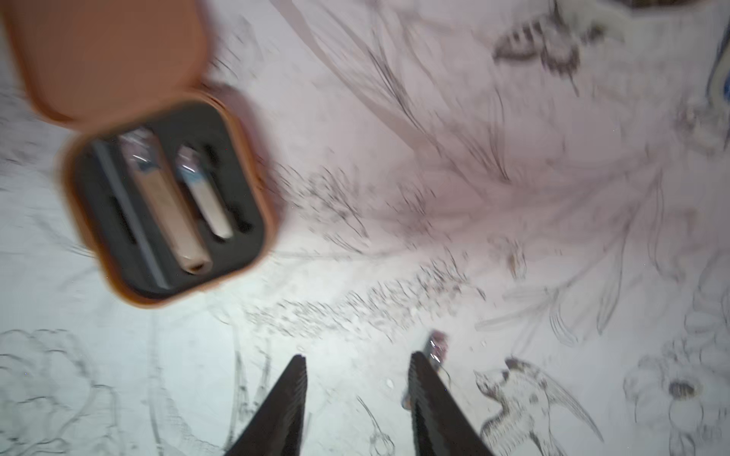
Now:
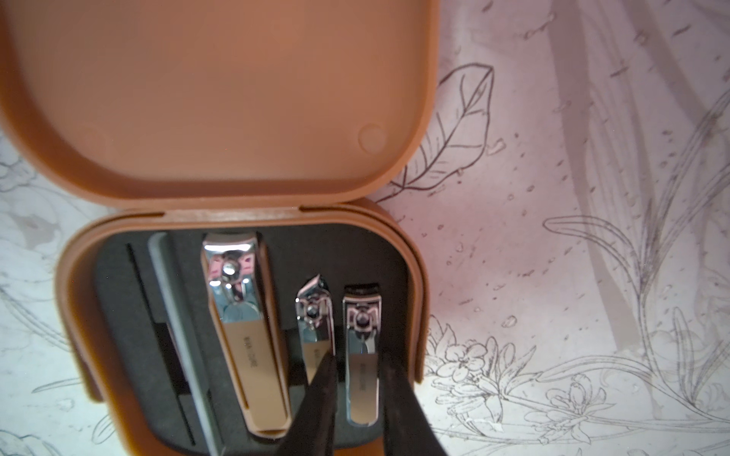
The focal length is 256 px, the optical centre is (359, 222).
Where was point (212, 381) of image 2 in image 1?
[148, 229]
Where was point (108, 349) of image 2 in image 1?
[88, 219]
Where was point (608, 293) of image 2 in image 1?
[381, 114]
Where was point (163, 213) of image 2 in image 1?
[98, 128]
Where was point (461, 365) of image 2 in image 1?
[313, 196]
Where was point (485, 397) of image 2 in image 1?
[343, 217]
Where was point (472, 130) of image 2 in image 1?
[246, 49]
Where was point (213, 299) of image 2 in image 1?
[132, 167]
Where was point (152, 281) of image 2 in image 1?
[103, 171]
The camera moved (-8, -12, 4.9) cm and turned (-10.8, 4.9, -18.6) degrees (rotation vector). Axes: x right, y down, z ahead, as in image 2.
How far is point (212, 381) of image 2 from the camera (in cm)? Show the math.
In image 1: (148, 229)
Lens distortion: small, but non-square pixels can throw off triangulation
Estimated depth ≈ 9.1 cm
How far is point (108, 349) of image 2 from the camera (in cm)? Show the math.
In image 1: (88, 219)
Lens distortion: small, but non-square pixels can throw off triangulation
Estimated depth ≈ 8.3 cm
